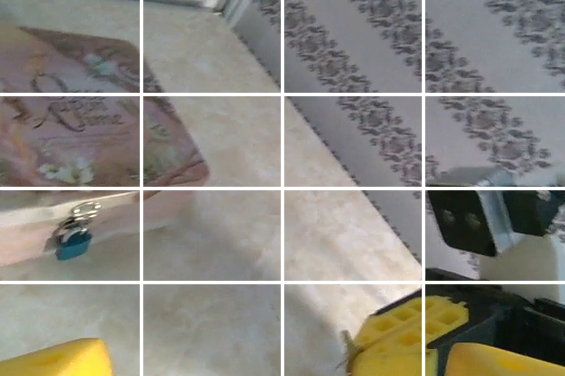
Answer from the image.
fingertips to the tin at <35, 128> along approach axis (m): 0.234
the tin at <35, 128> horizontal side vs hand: left
